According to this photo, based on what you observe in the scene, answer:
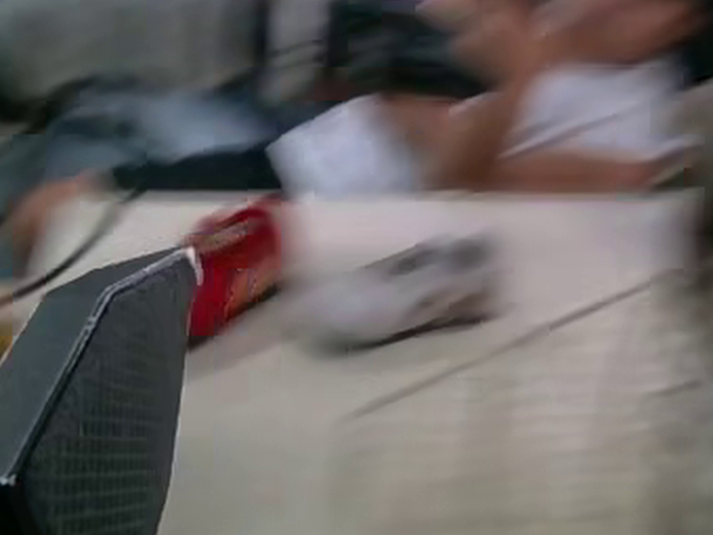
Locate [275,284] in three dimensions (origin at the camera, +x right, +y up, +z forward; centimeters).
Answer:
(-6.5, -1.3, 67.5)

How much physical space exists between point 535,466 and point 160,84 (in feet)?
1.05

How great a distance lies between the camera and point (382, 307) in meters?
0.59

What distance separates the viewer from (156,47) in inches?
16.00

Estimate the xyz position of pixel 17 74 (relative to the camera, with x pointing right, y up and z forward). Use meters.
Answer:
(-0.167, 0.096, 0.413)

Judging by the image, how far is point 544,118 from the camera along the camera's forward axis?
0.98m

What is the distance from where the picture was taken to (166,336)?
0.09m

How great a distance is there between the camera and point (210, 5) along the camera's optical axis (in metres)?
0.40

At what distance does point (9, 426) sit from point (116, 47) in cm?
37.4

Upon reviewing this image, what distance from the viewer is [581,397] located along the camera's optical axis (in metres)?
0.58

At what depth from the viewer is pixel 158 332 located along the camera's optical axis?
9.0 centimetres

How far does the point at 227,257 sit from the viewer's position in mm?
606

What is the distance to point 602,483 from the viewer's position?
0.51 meters

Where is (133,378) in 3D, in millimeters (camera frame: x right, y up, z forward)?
(-22, -11, 82)
